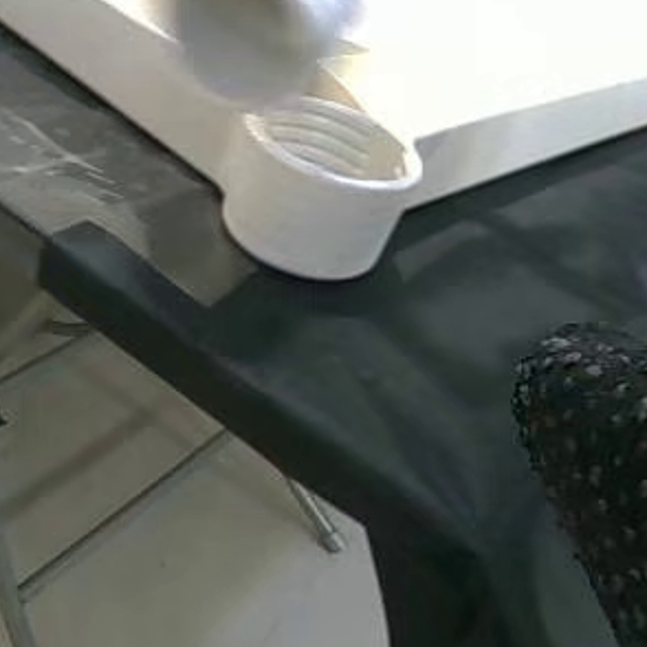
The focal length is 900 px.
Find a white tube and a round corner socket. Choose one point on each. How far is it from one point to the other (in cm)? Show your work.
White tube: at (254, 7), depth ≈ 18.5 cm
Round corner socket: at (317, 179), depth ≈ 25.3 cm
Gap in the image plane ≈ 3.3 cm
Depth gap = 25.3 - 18.5 = 6.8 cm
Distance = √(gap in the image plane² + depth gap²) = √(3.3² + 6.8²) = 7.6 cm
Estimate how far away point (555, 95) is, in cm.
39.7
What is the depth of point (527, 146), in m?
0.385
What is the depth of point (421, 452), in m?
0.211
